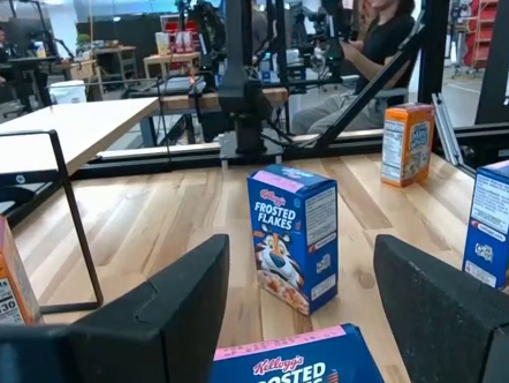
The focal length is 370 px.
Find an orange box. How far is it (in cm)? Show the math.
Location: (410, 117)
Endpoints: (405, 185), (411, 103)
Span in pixels = sqrt((411 - 405)^2 + (185 - 103)^2) = 82 px
Real span ≈ 12.8 cm
Distance from the camera = focal length * real span / span in pixels = 370 * 12.8 / 82 = 57.8 cm
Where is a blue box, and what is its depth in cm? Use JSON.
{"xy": [318, 361], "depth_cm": 13.7}
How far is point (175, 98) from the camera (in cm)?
178.7
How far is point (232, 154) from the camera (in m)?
0.754
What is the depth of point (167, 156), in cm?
78.3
